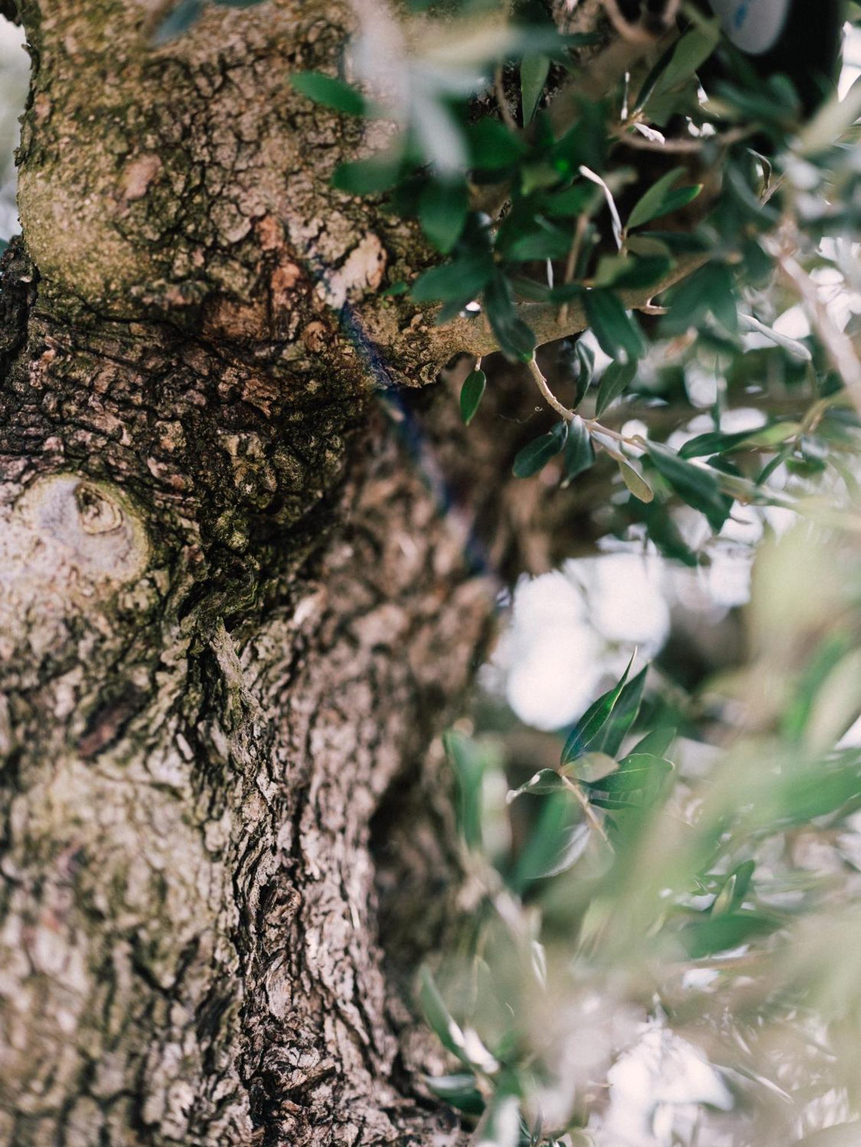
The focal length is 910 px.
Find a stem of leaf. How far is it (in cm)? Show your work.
Position in the image: (586, 810)
Edge pixels: (566, 776), (612, 850)
Span in the image = √((612 − 566)² + (850 − 776)²) = 87 px
Real span ≈ 3.8 cm
Distance = focal length × real span ÷ span in the image = 910 × 3.8 ÷ 87 = 39.7 cm
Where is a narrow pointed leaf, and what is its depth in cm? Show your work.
Position in the image: (592, 720)
Edge pixels: (562, 764), (632, 654)
Span in the image = √((632 − 562)² + (764 − 654)²) = 130 px
Real span ≈ 5.8 cm
Distance = focal length × real span ÷ span in the image = 910 × 5.8 ÷ 130 = 40.6 cm
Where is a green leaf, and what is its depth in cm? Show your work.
Position in the image: (467, 783)
Edge pixels: (461, 733), (474, 849)
Span in the image = √((474 − 461)² + (849 − 733)²) = 117 px
Real span ≈ 5.0 cm
Distance = focal length × real span ÷ span in the image = 910 × 5.0 ÷ 117 = 38.9 cm
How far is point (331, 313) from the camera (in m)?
0.372
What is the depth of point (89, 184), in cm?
36.3
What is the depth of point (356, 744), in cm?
50.8
